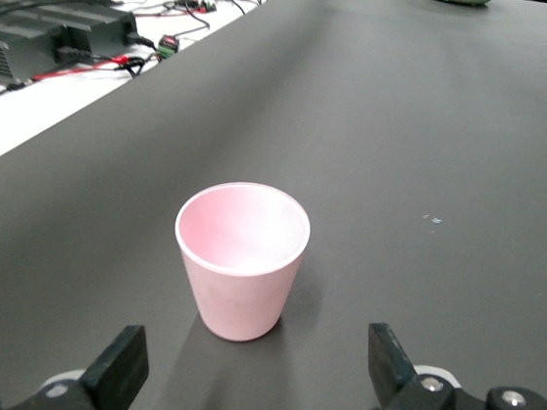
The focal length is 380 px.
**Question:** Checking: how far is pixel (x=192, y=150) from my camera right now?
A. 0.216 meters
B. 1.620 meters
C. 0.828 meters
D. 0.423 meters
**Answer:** D.

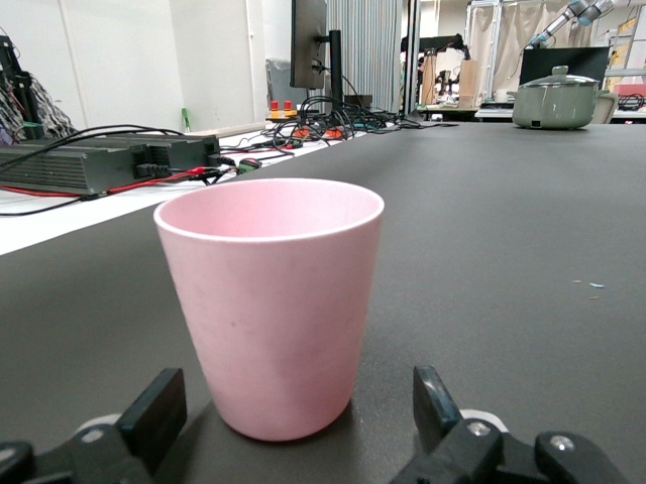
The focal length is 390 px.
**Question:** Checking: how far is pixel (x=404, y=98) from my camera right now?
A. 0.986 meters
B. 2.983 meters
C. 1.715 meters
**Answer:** C.

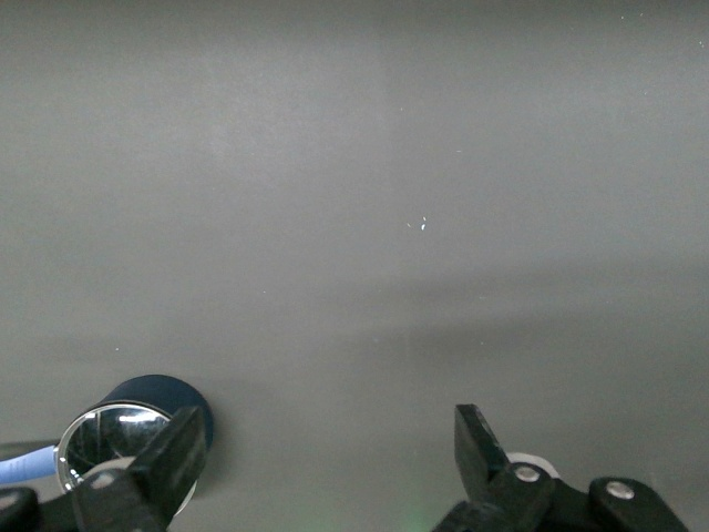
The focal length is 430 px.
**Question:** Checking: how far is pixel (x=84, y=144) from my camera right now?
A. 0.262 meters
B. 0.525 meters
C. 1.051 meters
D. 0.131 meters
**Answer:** B.

